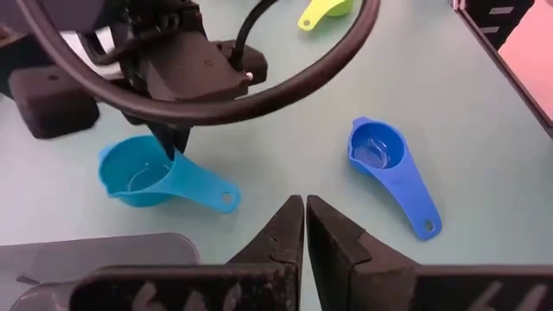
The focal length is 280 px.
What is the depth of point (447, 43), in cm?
43.4
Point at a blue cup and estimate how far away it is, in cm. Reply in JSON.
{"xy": [144, 178], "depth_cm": 28.9}
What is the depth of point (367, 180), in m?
0.303
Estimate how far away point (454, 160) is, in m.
0.315
